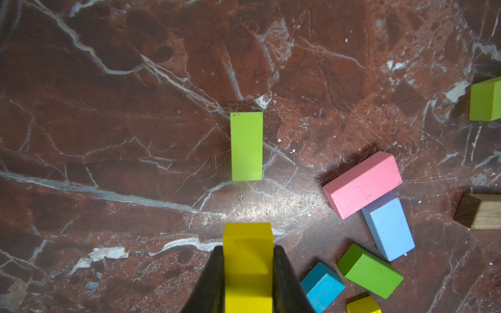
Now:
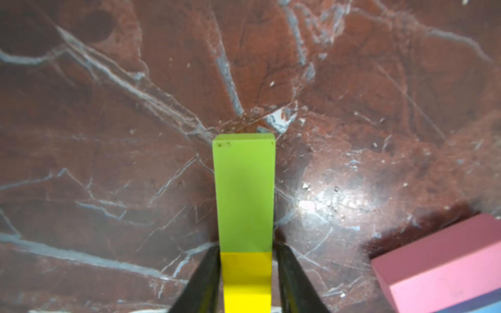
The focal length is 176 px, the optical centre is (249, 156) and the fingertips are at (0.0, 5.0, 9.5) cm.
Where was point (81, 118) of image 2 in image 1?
[149, 105]
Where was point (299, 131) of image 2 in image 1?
[273, 107]
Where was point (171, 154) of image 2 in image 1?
[201, 124]
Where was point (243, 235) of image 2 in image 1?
[246, 170]
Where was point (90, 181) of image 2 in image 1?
[150, 144]
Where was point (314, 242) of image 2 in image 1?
[287, 177]
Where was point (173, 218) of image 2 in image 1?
[201, 166]
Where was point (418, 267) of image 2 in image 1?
[345, 182]
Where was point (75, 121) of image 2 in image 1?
[144, 107]
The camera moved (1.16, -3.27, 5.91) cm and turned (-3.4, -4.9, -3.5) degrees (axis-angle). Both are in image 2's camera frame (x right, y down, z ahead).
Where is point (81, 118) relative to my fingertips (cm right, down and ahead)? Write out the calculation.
Same point in image 1: (149, 105)
Lens distortion: small
Corrected for the turn = (149, 105) rotated by (3.4, 4.9, 3.5) degrees = (170, 90)
Parallax in x = 170 - 81 = 89 px
Pixels from centre = 170 - 249 = -79 px
Depth = (focal length × move right - pixels from centre × move ahead) / parallax = (176 × 1.16 - (-79) × 5.91) / 89 = (204.16 - (-466.89)) / 89 = 671.05 / 89 = 7.5 cm
Right of the camera = (x - centre x) × depth / focal length = (81 - 249) × 7.5 / 176 = -7.2 cm
Down from the camera = (y - centre y) × depth / focal length = (118 - 156) × 7.5 / 176 = -1.6 cm
From the fingertips = (right, down, depth) - fingertips = (-7.2, -1.6, 7.5) - (0.0, 5.0, 9.5) = (-7.2, -6.6, -2.0) cm
Between the fingers? no
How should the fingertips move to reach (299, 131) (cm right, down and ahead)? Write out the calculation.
Same point in image 1: (273, 107)
Lens distortion: small, but non-square pixels can throw off triangulation
Estimated depth ≈ 7.8 cm
Right of the camera = (x - centre x) × depth / focal length = (299 - 249) × 7.8 / 176 = 2.2 cm
Down from the camera = (y - centre y) × depth / focal length = (131 - 156) × 7.8 / 176 = -1.1 cm
From the fingertips = (right, down, depth) - fingertips = (2.2, -1.1, 7.8) - (0.0, 5.0, 9.5) = (2.2, -6.1, -1.7) cm
Between the fingers? no
